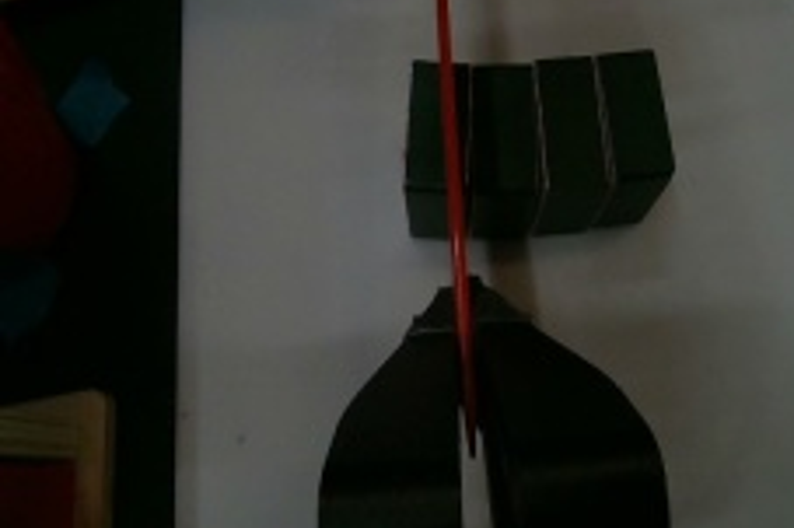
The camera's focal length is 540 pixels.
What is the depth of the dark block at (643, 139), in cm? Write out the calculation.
True span ≈ 1.9 cm
Edge pixels: (605, 139), (671, 140)
Span in the image = √((671 − 605)² + (140 − 139)²) = 66 px
Depth = focal length × true span / span in the image = 540 × 1.9 / 66 = 15.5 cm
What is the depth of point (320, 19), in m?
0.20
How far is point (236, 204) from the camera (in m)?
0.19
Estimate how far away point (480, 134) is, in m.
0.15
